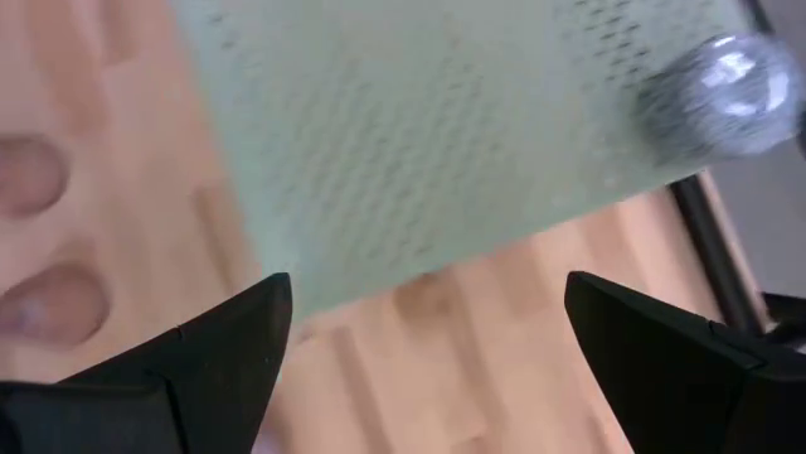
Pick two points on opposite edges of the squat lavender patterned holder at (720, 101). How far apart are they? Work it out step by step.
Actual size ≈ 5.8 cm
Opposite edges: (717, 38), (722, 156)
Size in the image = √((722 − 717)² + (156 − 38)²) = 118 px
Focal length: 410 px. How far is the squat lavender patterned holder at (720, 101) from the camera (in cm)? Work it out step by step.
Distance = focal length × actual size / size in the image = 410 × 5.8 / 118 = 20.2 cm
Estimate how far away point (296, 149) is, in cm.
22.7
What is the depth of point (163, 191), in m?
0.351
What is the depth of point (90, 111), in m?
0.353
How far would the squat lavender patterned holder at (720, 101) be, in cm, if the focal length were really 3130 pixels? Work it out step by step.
Distance = focal length × actual size / size in the image = 3130 × 5.8 / 118 = 153.8 cm
